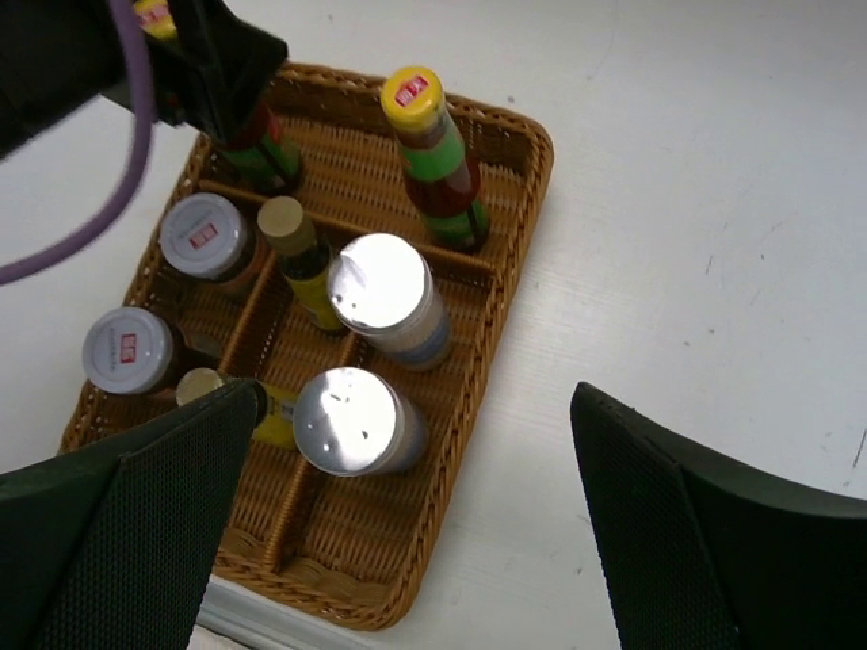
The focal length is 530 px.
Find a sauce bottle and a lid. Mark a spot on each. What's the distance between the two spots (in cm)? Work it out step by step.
Sauce bottle: at (440, 175), depth ≈ 33.2 cm
Lid: at (128, 351), depth ≈ 37.0 cm
Gap across the image ≈ 24.6 cm
Depth gap = 37.0 - 33.2 = 3.8 cm
Total distance = √(gap across the image² + depth gap²) = √(24.6² + 3.8²) = 24.9 cm
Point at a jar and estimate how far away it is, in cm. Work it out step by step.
Pixel: (384, 294)
Edges: (362, 335), (428, 269)
Span in the image = √((428 - 362)² + (335 - 269)²) = 93 px
Physical span ≈ 5.3 cm
Distance from the camera = focal length · physical span / span in the image = 530 · 5.3 / 93 = 30.2 cm
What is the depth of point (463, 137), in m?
0.45
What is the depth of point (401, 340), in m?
0.32
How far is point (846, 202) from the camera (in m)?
0.43
